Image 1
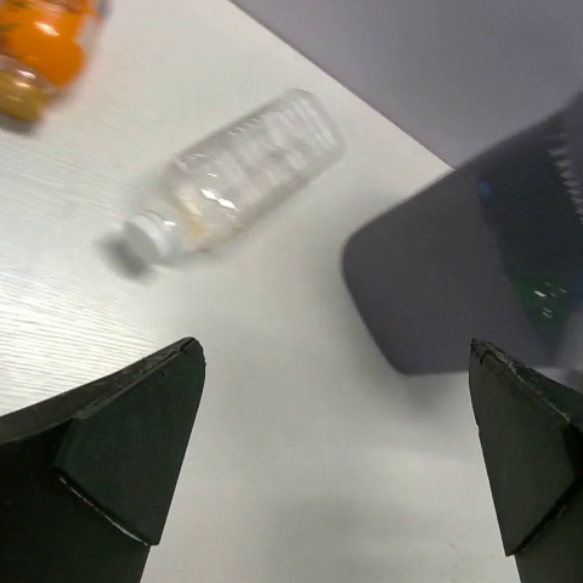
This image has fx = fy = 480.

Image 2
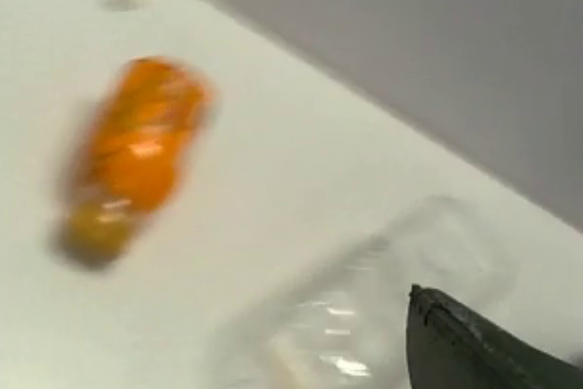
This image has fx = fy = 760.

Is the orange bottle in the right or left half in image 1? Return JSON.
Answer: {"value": "left"}
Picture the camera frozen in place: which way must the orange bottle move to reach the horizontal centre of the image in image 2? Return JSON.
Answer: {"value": "right"}
